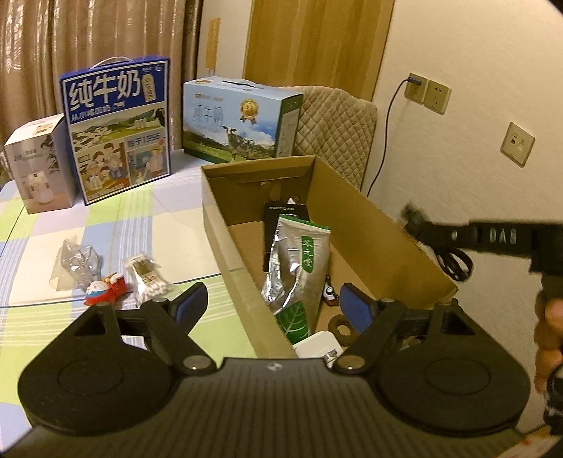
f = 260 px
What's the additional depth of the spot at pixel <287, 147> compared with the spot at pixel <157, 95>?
6.9 inches.
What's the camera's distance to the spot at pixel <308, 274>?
13.3 inches.
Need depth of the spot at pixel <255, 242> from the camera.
18.4 inches.
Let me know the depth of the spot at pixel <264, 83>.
27.1 inches.
